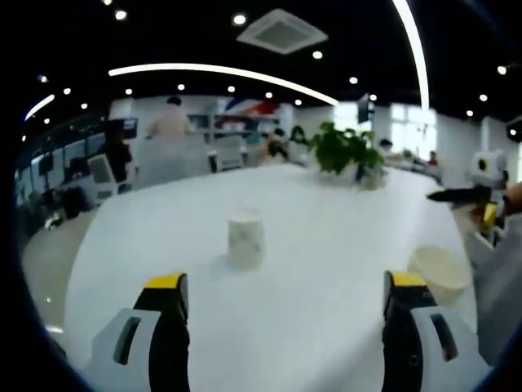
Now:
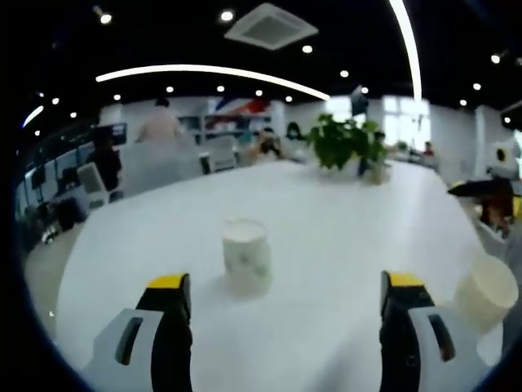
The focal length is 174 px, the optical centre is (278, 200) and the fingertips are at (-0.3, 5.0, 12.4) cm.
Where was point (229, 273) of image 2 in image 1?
[232, 254]
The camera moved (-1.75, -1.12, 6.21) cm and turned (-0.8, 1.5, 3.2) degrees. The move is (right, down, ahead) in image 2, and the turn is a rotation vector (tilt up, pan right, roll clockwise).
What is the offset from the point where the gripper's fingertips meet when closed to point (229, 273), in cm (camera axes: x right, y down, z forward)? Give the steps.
Same point in image 1: (232, 254)
Lens distortion: too large to triangulate
Depth ≈ 19.0 cm
Right of the camera ≈ -5.9 cm
Down from the camera ≈ 8.8 cm
Offset = (right, down, depth) - fingertips = (-5.9, 8.8, 19.0) - (-0.3, 5.0, 12.4) = (-5.6, 3.8, 6.6) cm
Between the fingers? no
